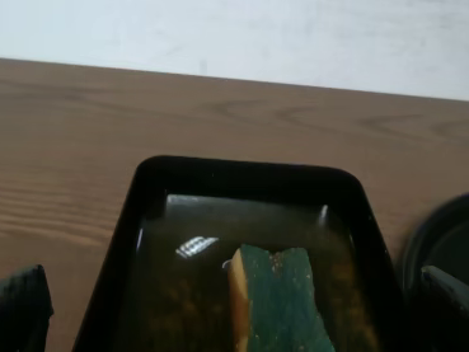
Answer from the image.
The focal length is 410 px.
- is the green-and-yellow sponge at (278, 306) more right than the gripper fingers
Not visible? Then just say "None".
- yes
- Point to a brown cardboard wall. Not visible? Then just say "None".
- None
